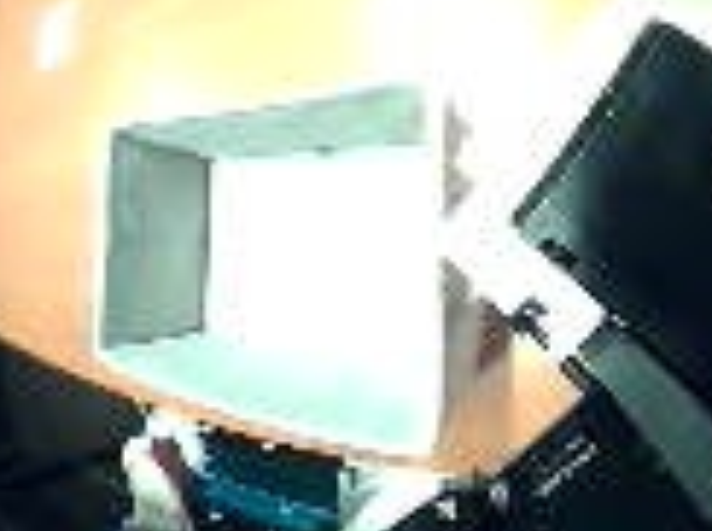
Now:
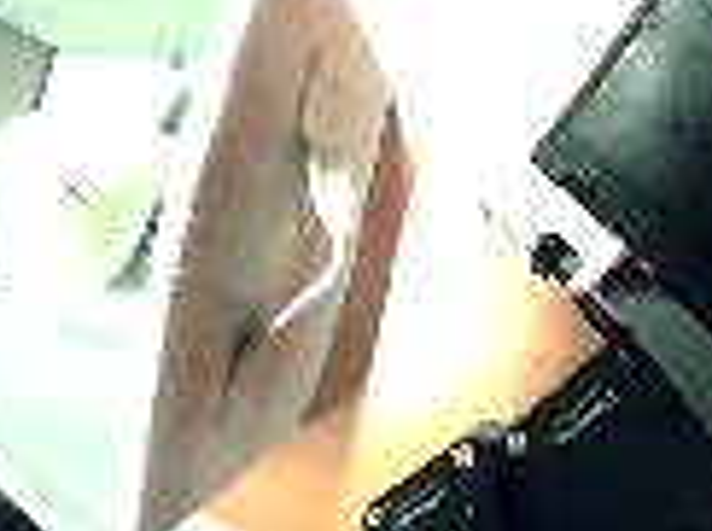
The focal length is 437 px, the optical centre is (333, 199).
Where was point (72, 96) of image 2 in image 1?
[241, 190]
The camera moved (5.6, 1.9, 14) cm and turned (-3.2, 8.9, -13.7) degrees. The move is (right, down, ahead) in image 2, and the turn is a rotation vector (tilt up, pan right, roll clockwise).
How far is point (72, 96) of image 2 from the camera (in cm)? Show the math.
Same point in image 1: (241, 190)
Lens distortion: too large to triangulate
Estimated depth ~ 35.6 cm
